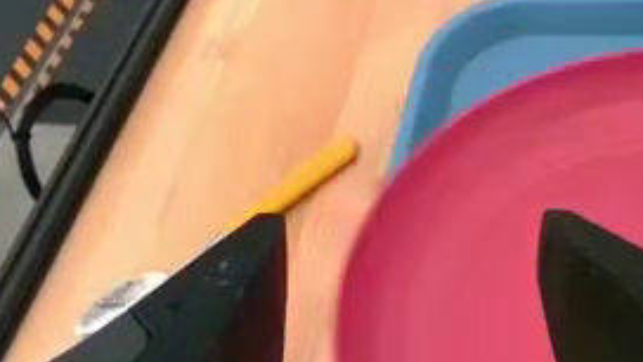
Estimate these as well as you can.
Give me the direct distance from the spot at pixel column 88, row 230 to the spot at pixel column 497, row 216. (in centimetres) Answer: Approximately 27.2 cm.
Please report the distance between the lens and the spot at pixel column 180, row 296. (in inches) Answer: That's 3.1 in.
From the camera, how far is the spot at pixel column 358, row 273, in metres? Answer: 0.339 m, roughly.
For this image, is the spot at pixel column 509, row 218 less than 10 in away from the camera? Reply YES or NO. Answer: NO
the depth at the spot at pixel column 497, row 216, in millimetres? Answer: Depth: 357 mm.
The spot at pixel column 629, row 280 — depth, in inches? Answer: It's 3.2 in away.
